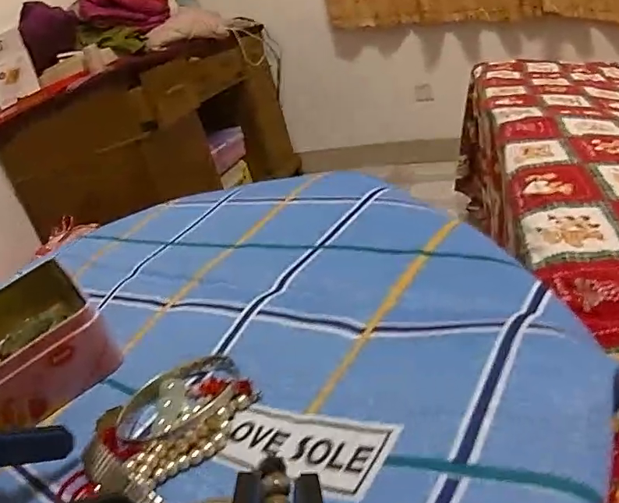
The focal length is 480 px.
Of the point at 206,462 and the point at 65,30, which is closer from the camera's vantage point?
the point at 206,462

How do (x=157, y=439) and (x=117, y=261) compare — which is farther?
(x=117, y=261)

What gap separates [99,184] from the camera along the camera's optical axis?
1322mm

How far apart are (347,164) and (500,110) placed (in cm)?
170.8

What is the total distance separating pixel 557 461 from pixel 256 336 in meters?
0.18

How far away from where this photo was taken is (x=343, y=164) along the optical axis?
2386 mm

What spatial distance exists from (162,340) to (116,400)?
0.05 m

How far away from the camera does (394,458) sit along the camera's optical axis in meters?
0.17

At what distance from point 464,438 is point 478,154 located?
52.01 inches

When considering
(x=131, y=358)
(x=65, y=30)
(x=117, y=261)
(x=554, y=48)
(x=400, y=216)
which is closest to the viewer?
(x=131, y=358)

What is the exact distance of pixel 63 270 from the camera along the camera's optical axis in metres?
0.34

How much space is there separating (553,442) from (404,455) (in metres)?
0.06

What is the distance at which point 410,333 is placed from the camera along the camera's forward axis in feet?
0.76

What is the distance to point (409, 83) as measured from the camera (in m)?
2.11

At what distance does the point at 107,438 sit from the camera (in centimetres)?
21.2

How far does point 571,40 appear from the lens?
1.77m

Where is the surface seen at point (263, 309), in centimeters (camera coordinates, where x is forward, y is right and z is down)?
(29.2, -2.8, 3.5)

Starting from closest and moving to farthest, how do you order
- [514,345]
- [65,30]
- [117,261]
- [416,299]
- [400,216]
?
1. [514,345]
2. [416,299]
3. [400,216]
4. [117,261]
5. [65,30]

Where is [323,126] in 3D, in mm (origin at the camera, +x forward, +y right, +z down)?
(2330, 74, -625)

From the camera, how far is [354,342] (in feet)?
0.79

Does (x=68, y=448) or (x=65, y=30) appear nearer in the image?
(x=68, y=448)

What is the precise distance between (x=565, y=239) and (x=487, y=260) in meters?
0.10

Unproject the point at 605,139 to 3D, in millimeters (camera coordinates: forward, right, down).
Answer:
(480, 347, -153)
